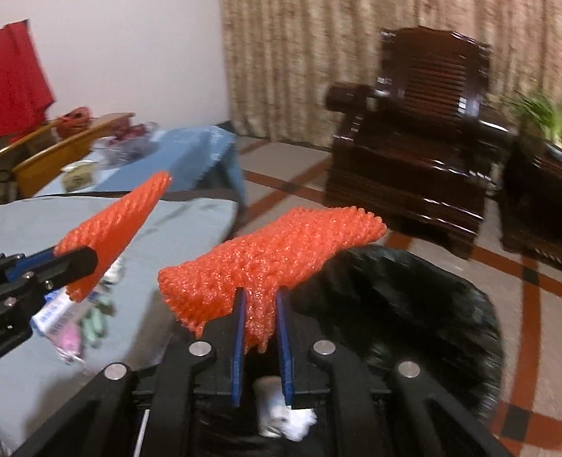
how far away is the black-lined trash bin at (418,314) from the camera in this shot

Close to 31.3 cm.

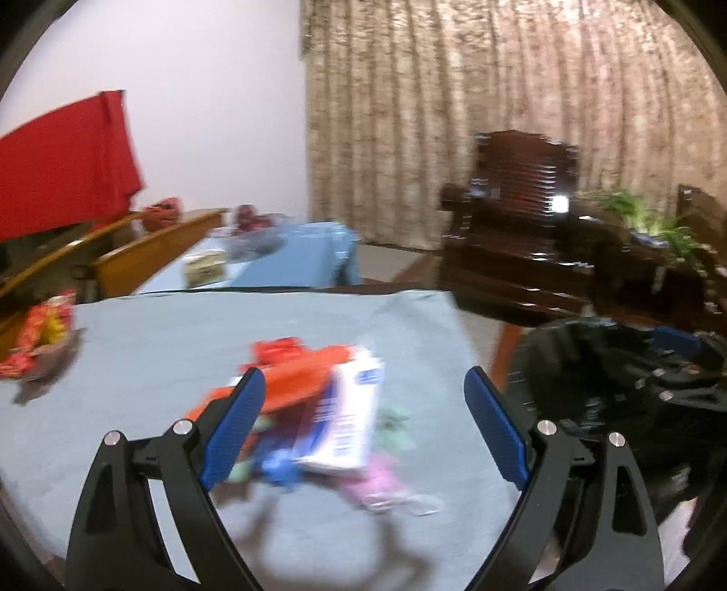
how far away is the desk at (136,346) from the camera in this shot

Close to 39.1 cm.

